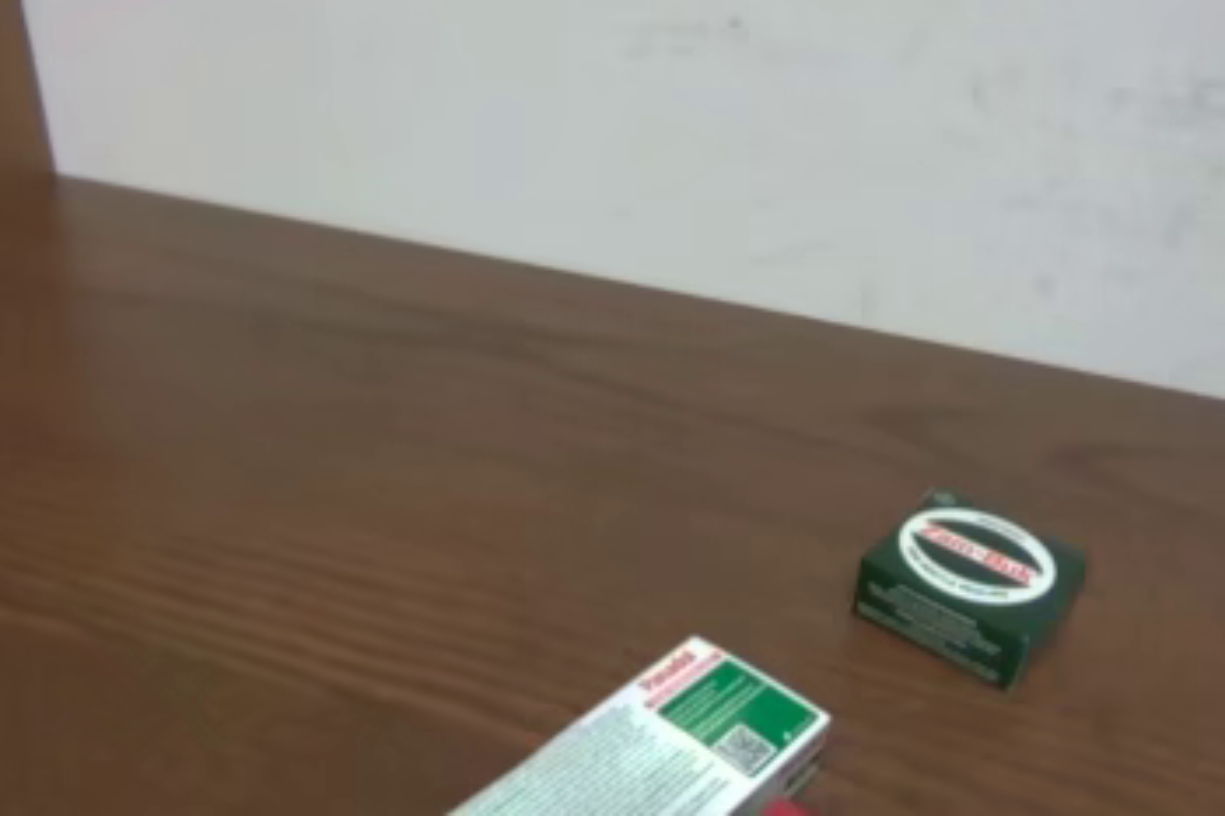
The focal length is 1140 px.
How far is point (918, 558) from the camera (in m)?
0.394
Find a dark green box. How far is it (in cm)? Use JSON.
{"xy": [971, 583], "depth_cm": 38.7}
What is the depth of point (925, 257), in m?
0.589
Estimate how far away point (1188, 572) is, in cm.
45.4
